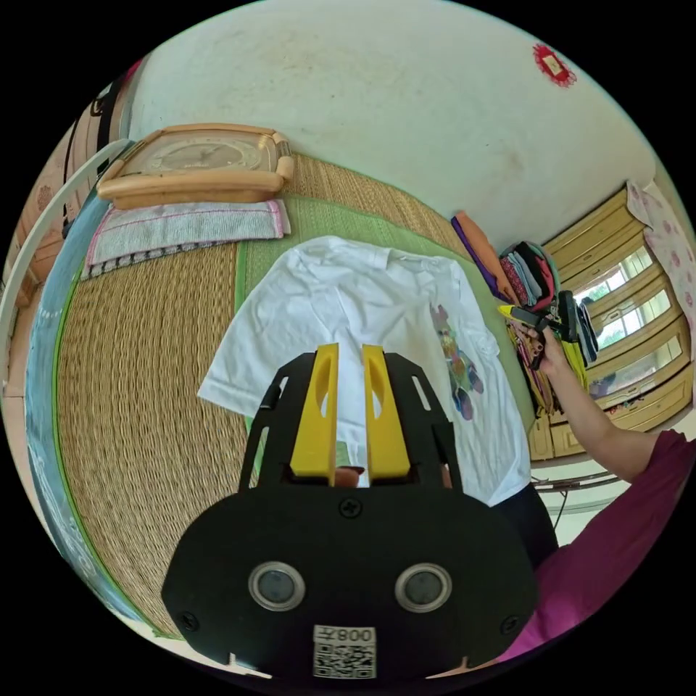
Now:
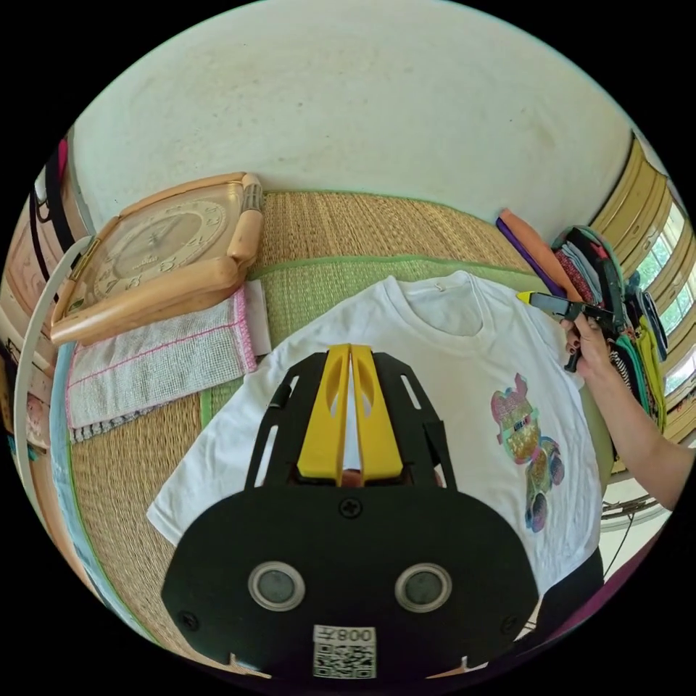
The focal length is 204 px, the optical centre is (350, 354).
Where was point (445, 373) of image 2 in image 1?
[389, 277]
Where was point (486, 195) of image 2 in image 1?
[447, 196]
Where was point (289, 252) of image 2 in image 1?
[300, 191]
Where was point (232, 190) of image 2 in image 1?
[263, 140]
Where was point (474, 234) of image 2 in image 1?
[428, 220]
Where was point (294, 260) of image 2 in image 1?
[303, 196]
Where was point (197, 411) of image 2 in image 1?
[234, 253]
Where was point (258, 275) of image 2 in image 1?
[282, 196]
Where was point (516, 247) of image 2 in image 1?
[462, 240]
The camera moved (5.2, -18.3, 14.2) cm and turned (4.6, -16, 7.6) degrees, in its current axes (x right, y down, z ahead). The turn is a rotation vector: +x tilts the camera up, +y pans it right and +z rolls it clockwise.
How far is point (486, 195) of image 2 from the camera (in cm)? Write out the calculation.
Match in image 1: (447, 196)
Lens distortion: too large to triangulate
Depth ≈ 54.3 cm
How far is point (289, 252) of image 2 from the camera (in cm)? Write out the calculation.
Match in image 1: (300, 191)
Lens distortion: too large to triangulate
Depth ≈ 31.7 cm
